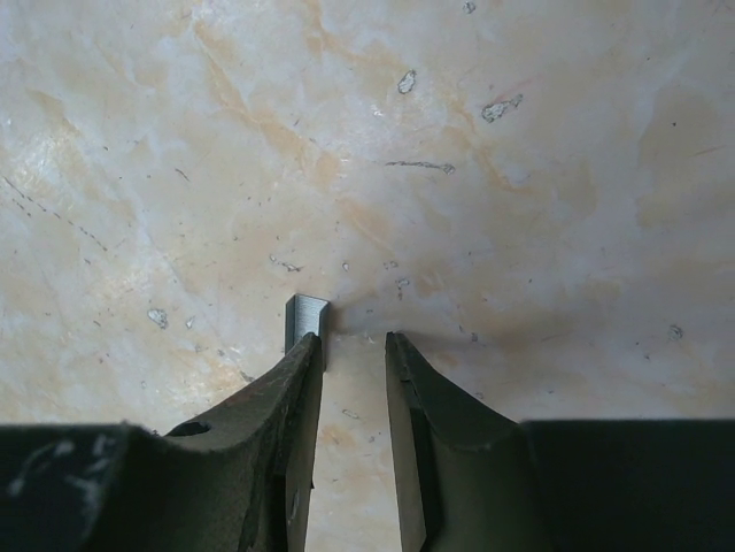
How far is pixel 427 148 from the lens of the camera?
4.89 inches

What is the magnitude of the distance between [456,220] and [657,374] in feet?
0.244

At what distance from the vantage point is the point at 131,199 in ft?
0.524

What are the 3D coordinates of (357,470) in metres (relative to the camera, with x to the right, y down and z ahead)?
(-0.004, 0.077, 0.180)

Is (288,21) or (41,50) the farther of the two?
(41,50)

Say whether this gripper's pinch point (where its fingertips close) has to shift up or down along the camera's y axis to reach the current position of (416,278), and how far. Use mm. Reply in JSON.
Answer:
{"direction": "up", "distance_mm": 20}

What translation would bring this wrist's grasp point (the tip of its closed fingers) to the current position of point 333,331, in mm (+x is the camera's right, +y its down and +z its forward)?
(-8, -2, 8)

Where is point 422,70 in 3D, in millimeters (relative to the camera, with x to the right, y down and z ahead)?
(14, -55, 117)

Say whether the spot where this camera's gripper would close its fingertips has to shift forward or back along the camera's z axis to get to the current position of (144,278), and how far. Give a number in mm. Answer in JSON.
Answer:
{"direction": "forward", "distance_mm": 24}

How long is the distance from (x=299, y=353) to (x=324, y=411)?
0.061m

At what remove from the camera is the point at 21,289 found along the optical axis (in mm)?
196

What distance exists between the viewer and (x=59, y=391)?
217mm

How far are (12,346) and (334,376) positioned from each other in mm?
166

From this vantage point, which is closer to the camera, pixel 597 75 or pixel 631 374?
pixel 597 75

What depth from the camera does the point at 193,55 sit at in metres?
0.133

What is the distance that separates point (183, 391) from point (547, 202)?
160mm

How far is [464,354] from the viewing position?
14.6 cm

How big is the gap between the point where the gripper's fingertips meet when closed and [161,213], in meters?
0.082

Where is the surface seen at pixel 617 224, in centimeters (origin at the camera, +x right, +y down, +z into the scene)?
(6.6, -1.5, 11.8)

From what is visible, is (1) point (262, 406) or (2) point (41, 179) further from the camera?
(2) point (41, 179)

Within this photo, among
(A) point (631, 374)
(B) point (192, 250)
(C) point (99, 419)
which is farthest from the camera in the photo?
(C) point (99, 419)

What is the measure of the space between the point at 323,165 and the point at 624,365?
10.7cm

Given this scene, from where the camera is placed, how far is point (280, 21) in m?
0.122

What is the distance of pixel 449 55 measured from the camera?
4.48 inches

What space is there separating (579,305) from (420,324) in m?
0.047

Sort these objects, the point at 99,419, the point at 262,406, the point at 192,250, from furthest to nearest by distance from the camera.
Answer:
the point at 99,419
the point at 192,250
the point at 262,406

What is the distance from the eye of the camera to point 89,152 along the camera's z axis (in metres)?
0.157
